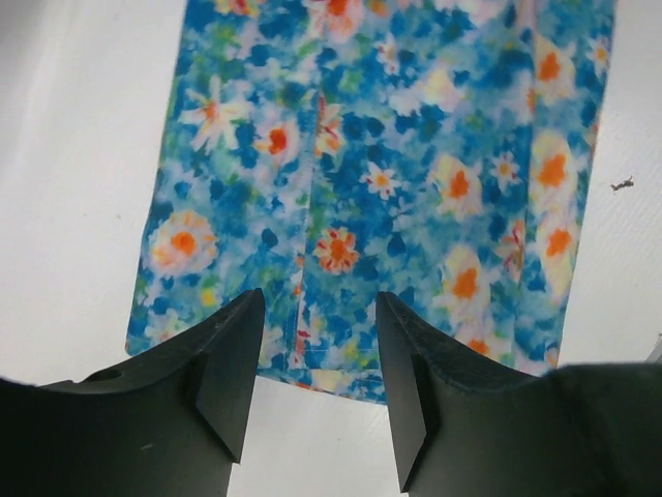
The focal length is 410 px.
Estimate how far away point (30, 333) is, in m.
0.261
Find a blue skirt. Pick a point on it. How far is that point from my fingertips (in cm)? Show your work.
Where the fingertips would meet: at (317, 298), depth: about 14.9 cm
Blue skirt: at (414, 136), depth: about 22.3 cm
Ahead = object depth - fingertip depth = 22.3 - 14.9 = 7.4 cm
Right of the fingertips: about 5.0 cm
Down from the fingertips: about -8.1 cm
Distance = sqrt(ahead^2 + right^2 + down^2) = sqrt(7.4^2 + 5.0^2 + (-8.1)^2) = 12.1 cm
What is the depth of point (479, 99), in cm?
21.9
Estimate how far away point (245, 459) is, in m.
0.258
